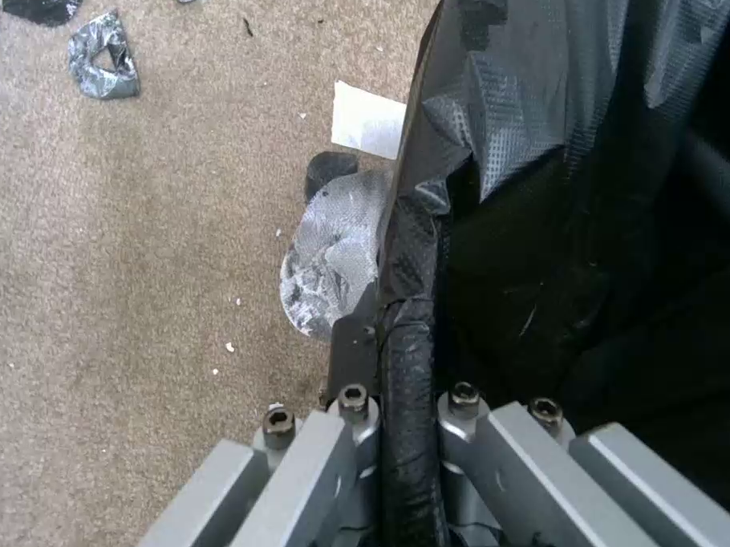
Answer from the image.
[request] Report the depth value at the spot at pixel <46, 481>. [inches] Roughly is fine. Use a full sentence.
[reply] The distance from the camera to the spot at pixel <46, 481> is 10 inches.
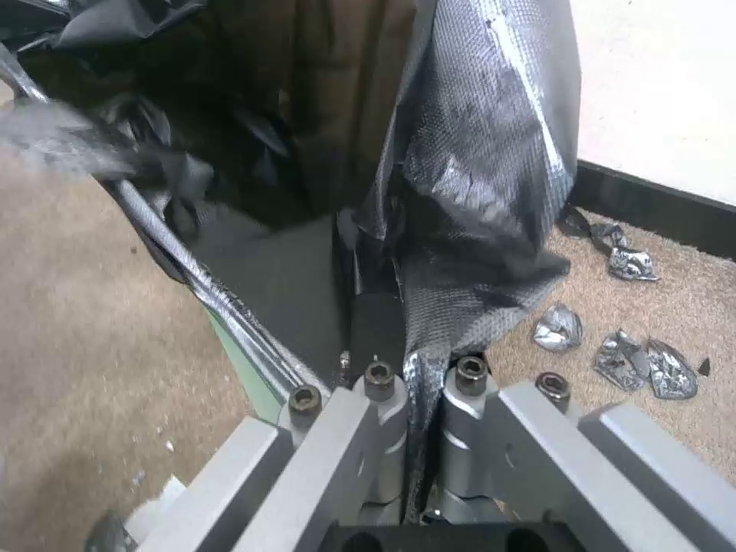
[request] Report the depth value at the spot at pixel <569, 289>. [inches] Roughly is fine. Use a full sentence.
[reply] The distance from the camera to the spot at pixel <569, 289> is 19 inches.
